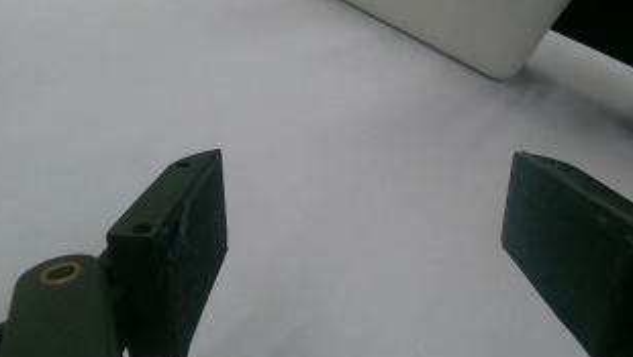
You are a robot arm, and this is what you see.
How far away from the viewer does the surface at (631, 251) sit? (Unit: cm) Maybe 6.9 cm.
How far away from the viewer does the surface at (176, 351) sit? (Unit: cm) Maybe 7.3 cm.
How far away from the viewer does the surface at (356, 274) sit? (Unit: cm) Maybe 19.1 cm.
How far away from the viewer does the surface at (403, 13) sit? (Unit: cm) Maybe 38.7 cm.
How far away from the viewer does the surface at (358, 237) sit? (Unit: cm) Maybe 20.7 cm.
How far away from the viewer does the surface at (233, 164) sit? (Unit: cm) Maybe 22.2 cm.
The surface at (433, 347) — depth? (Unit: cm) That's 17.5 cm.
